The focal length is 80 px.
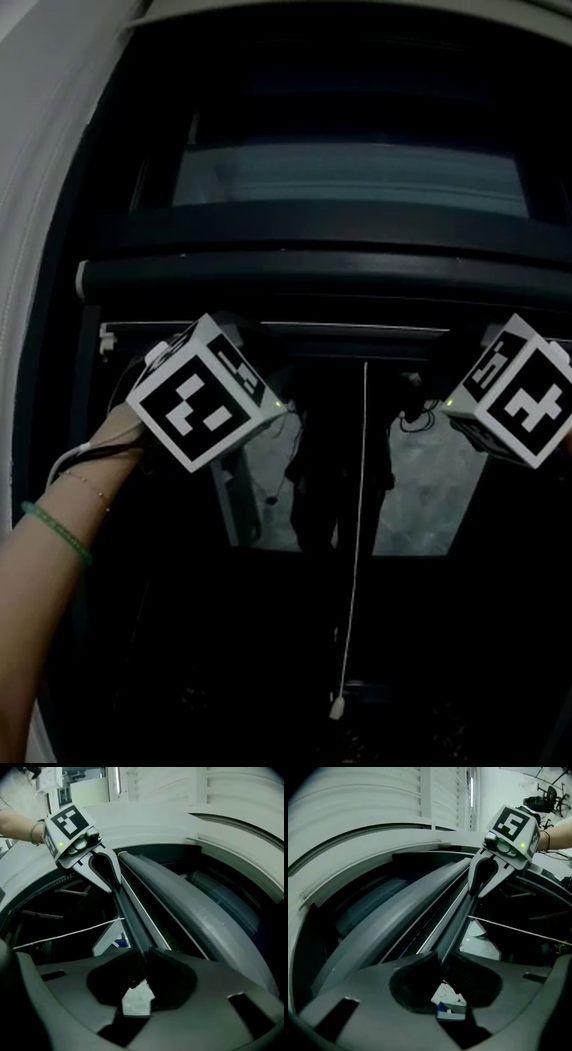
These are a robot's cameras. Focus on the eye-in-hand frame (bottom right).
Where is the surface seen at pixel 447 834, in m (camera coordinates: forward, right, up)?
(0.952, 0.213, 1.071)

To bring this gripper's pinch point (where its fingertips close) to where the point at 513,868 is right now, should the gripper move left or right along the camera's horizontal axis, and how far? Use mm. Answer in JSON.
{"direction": "right", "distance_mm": 124}

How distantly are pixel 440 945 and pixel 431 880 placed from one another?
0.14 metres

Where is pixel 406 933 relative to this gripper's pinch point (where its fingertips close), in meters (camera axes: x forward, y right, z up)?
(0.015, -0.061, 0.017)

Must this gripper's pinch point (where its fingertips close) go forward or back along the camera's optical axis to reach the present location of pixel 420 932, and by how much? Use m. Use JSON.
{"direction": "forward", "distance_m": 0.025}

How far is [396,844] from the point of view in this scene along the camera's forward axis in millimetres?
655

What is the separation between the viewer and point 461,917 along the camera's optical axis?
13.4cm

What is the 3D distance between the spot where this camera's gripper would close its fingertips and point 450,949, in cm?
0.5

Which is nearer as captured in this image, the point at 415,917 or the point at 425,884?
the point at 415,917

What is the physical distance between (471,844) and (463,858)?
847mm

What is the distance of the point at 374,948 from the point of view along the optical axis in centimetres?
10.6

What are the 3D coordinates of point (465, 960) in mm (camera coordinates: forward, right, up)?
(67, 32, -50)

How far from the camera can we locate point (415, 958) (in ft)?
0.23

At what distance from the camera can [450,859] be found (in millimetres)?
425

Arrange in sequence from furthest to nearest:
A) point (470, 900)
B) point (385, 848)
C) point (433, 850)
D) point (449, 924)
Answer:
point (433, 850)
point (385, 848)
point (470, 900)
point (449, 924)

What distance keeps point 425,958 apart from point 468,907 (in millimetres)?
115

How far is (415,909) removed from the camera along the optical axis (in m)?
0.14

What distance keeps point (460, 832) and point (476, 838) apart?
0.769ft

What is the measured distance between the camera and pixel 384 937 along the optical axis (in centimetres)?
11.3

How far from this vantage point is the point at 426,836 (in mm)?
904

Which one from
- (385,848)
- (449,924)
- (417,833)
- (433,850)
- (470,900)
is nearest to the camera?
(449,924)

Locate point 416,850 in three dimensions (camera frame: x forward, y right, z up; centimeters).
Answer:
(77.0, -15.7, 60.9)

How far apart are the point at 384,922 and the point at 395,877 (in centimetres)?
62.8

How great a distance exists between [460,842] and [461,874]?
3.691 feet

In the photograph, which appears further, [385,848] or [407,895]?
[385,848]

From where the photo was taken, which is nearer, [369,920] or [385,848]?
[369,920]

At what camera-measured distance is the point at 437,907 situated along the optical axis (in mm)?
152
